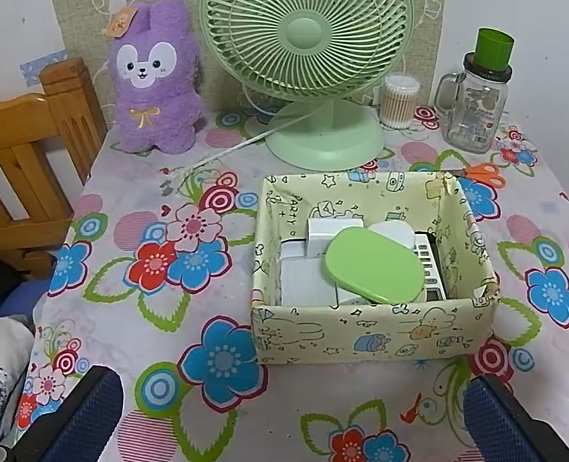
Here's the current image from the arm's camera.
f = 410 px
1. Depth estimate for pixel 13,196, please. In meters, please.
0.722 m
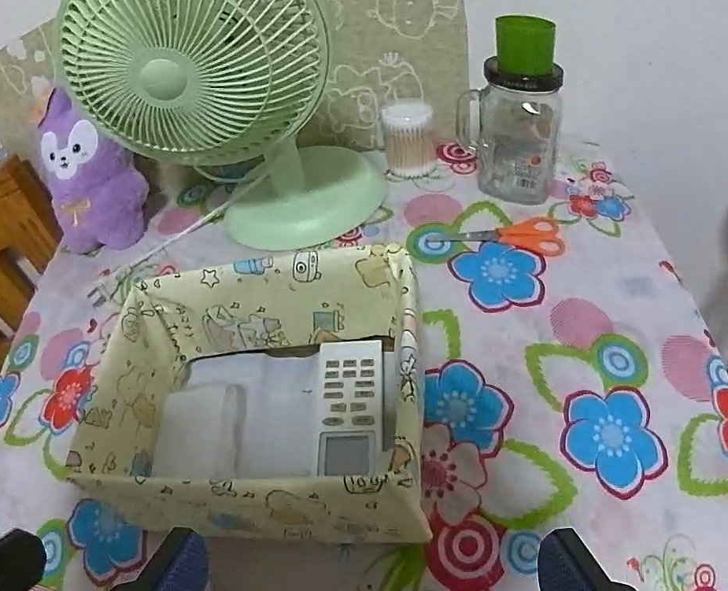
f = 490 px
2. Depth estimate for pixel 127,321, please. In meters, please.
0.301 m
